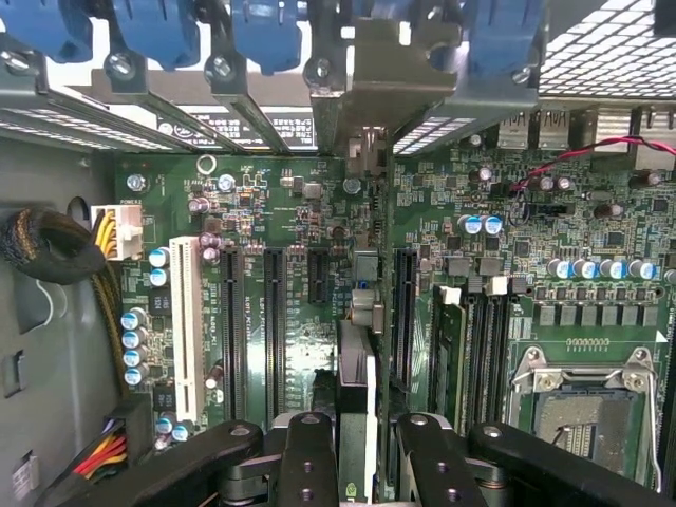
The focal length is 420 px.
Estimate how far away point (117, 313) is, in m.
0.20
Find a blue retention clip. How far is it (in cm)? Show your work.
Location: (259, 27)
Opposite edges: (233, 38), (301, 38)
Span in pixels = 301 - 233 = 68 px
Real span ≈ 1.2 cm
Depth = focal length × real span / span in pixels = 420 × 1.2 / 68 = 7.4 cm
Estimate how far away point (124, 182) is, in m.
0.19
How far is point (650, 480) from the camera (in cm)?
21.7
